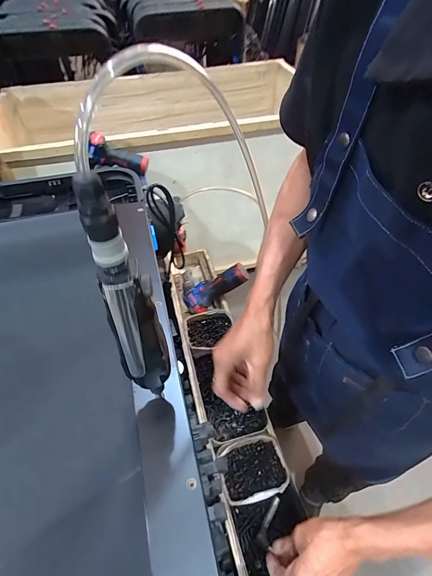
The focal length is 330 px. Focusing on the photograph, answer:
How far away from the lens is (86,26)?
1.298 m

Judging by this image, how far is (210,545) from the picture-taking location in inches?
12.96

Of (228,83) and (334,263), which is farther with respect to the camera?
(228,83)

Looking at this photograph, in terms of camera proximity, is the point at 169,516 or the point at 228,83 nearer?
the point at 169,516

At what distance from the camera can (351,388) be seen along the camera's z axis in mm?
482

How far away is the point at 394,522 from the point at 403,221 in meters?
0.358

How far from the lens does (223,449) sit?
631 mm

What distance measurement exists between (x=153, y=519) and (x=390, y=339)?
30.6cm

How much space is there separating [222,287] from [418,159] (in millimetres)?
690

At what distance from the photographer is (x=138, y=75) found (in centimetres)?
144.8

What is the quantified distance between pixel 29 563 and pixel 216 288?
2.186ft

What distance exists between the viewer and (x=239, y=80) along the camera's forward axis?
62.30 inches

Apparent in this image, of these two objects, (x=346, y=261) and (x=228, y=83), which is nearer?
(x=346, y=261)

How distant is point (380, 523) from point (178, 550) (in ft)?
0.805

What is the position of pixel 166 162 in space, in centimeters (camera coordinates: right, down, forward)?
(-17.2, -43.9, 114.4)

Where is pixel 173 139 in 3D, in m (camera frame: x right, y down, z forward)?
(-0.145, -0.501, 1.108)

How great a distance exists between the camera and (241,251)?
1.584 meters

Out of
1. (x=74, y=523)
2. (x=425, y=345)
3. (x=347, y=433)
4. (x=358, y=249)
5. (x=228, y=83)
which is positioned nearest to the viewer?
(x=425, y=345)

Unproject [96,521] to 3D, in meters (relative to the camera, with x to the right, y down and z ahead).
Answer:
(-0.129, 0.252, 0.353)

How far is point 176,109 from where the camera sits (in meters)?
1.639

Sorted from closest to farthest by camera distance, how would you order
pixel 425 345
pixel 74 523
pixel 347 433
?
1. pixel 425 345
2. pixel 74 523
3. pixel 347 433

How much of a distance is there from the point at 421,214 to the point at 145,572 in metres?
0.422

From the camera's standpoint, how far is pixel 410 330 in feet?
0.958
